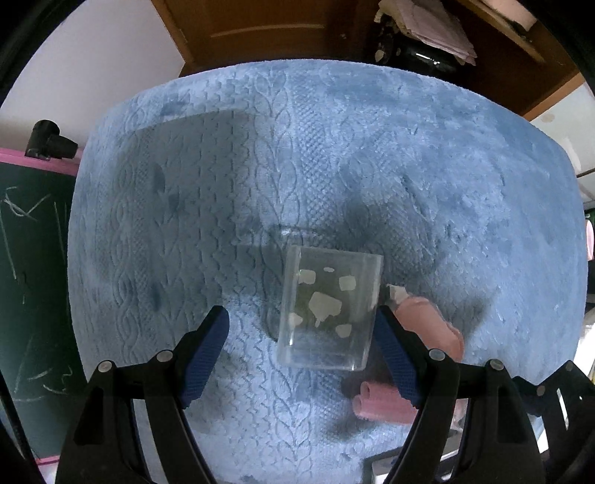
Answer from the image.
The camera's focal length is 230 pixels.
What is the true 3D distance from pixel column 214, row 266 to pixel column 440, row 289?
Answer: 14.2 centimetres
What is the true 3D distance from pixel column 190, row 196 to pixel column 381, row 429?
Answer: 21.1 centimetres
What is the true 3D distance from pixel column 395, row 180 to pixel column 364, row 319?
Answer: 8.6 centimetres
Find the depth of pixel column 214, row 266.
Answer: 12.9 centimetres
